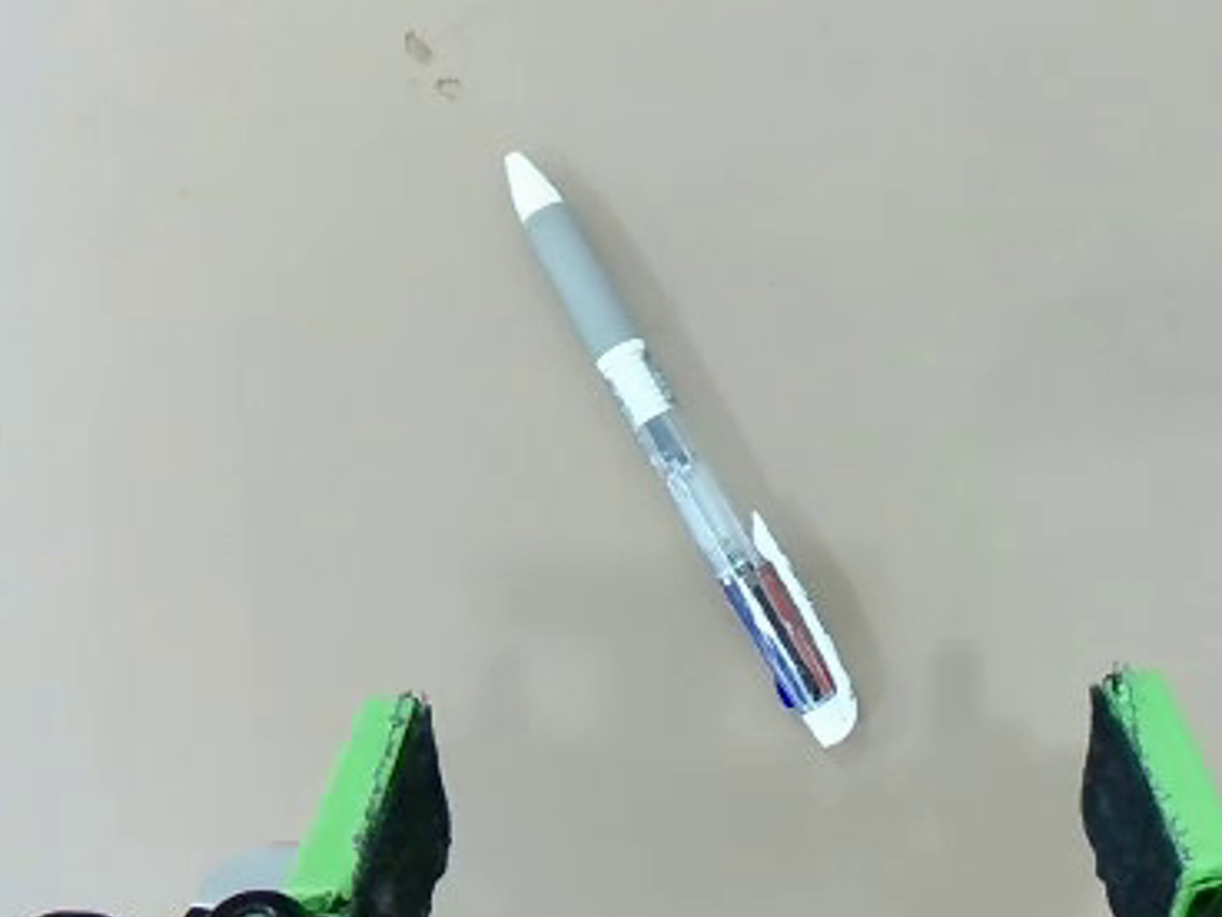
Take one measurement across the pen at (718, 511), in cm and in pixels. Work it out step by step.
True span ≈ 13.9 cm
Endpoints: (519, 153), (844, 736)
Apparent span = √((844 - 519)² + (736 - 153)²) = 667 px
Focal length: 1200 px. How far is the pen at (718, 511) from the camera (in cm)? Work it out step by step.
Depth = focal length × true span / apparent span = 1200 × 13.9 / 667 = 25.0 cm
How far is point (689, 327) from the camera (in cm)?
25.1
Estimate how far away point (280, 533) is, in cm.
25.9
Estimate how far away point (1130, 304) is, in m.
0.24
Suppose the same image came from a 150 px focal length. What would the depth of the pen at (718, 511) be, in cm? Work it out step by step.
Depth = focal length × true span / apparent span = 150 × 13.9 / 667 = 3.1 cm
